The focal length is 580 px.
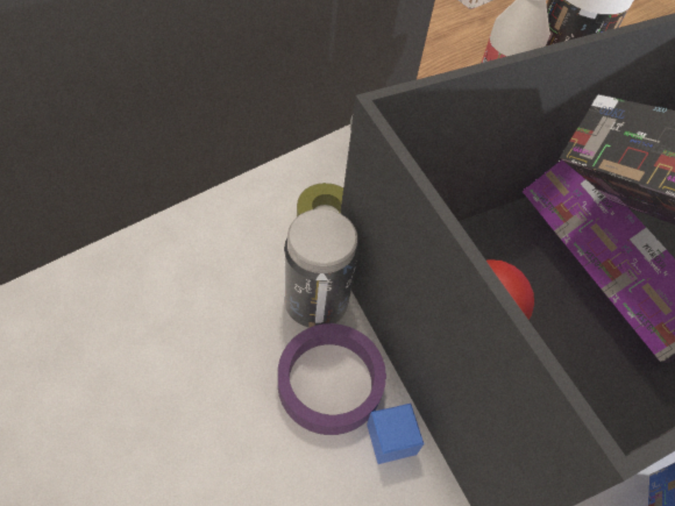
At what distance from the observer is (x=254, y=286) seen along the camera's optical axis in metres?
0.583

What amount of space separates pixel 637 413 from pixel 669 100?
34.1cm

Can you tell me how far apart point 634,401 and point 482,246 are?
0.212 meters

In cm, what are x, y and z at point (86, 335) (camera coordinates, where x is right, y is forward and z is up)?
(-23.2, 54.0, -7.6)

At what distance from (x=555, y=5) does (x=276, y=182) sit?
1.244 ft

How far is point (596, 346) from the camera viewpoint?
1.875ft

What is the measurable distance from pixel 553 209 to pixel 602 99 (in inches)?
5.21

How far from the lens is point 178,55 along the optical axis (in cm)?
72.4

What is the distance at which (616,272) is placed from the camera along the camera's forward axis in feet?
1.782

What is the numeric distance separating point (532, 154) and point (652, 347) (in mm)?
221

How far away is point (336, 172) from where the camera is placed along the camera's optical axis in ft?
2.225

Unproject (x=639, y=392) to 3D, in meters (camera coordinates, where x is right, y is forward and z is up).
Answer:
(0.288, 0.547, -0.133)

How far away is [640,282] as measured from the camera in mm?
530

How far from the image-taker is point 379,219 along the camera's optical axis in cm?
46.1

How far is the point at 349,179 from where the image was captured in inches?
19.45

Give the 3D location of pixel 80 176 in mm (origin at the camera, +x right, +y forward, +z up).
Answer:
(-337, 767, 101)

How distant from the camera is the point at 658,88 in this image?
1.999ft

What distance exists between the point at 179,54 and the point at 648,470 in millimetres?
681
